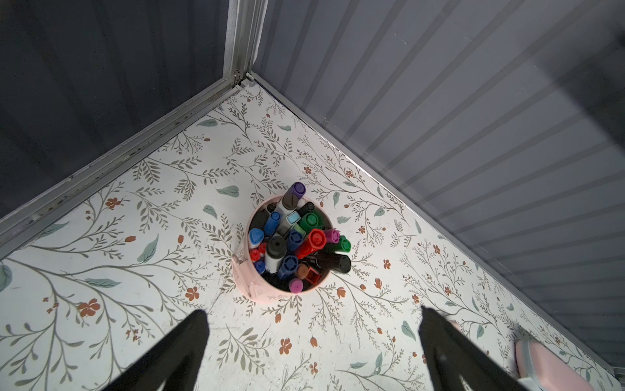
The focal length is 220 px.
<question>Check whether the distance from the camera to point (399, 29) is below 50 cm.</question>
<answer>yes</answer>
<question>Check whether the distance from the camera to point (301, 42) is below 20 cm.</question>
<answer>no</answer>
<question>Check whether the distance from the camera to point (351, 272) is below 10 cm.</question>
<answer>no</answer>
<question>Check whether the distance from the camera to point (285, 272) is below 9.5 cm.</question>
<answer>no</answer>
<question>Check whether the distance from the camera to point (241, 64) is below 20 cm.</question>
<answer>no</answer>
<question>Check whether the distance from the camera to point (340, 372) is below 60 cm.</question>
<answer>yes</answer>
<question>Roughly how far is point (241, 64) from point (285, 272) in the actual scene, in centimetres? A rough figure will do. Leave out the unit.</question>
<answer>45</answer>
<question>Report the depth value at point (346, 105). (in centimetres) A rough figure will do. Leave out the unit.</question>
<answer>44</answer>
